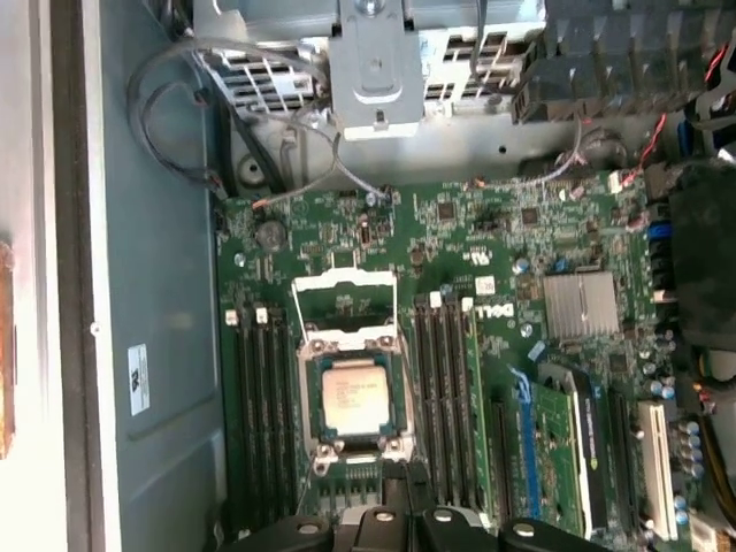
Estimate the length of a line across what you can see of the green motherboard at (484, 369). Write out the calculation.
Actual span ≈ 30.9 cm
Edges: (223, 384), (669, 360)
Span in the image = √((669 - 223)² + (384 - 360)²) = 447 px
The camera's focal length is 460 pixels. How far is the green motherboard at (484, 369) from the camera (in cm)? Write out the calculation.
Depth = focal length · actual span / span in the image = 460 · 30.9 / 447 = 31.8 cm
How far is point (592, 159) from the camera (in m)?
0.324
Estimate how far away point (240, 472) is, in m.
0.311
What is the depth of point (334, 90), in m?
0.242
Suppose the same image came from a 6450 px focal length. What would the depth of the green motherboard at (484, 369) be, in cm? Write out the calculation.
Depth = focal length · actual span / span in the image = 6450 · 30.9 / 447 = 445.9 cm
